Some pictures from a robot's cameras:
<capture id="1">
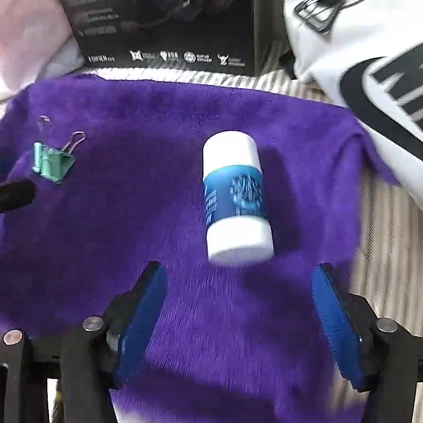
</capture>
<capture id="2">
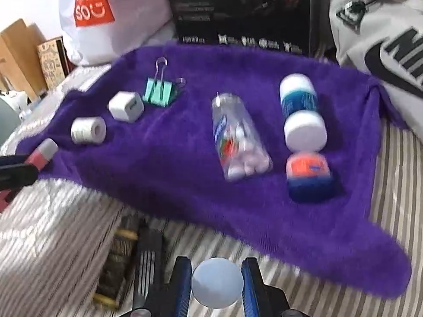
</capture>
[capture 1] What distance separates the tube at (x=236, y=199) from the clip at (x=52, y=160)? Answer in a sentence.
That's roughly 16.0 cm.
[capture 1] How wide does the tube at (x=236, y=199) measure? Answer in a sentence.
That'd be about 3.3 cm.
